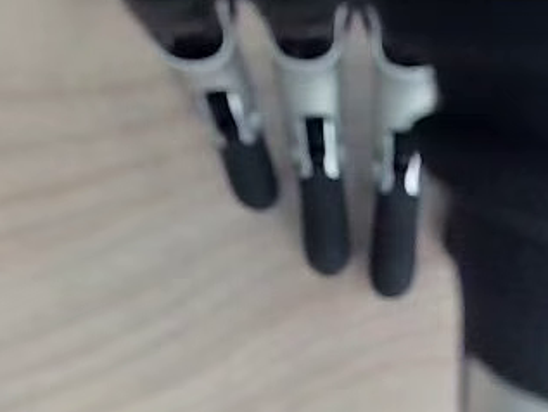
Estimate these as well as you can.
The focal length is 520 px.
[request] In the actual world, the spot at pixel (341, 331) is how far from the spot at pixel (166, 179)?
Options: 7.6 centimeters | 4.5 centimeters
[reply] 7.6 centimeters
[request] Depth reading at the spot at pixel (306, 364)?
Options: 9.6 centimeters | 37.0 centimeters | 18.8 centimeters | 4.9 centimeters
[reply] 18.8 centimeters
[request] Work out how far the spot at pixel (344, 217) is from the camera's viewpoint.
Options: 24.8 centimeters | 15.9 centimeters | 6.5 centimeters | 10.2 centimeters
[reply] 15.9 centimeters
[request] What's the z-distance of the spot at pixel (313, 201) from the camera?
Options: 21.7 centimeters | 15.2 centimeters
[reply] 15.2 centimeters
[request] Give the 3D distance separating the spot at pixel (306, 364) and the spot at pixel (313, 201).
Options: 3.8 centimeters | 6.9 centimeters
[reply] 6.9 centimeters
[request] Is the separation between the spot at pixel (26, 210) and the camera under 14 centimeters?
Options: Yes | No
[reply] No
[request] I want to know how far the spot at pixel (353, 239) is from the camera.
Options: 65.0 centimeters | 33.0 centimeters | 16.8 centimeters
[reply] 16.8 centimeters
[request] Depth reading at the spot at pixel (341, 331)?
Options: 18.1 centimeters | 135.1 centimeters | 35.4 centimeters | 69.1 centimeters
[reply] 18.1 centimeters
